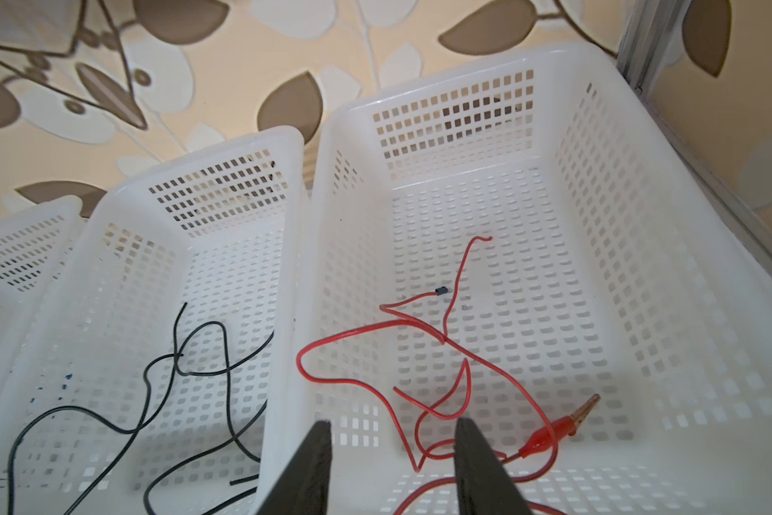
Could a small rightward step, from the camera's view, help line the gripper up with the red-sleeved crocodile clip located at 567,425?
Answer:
yes
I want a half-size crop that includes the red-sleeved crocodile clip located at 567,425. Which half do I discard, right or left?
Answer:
left
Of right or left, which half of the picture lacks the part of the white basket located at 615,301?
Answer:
left
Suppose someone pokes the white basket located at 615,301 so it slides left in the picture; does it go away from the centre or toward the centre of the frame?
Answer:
toward the centre
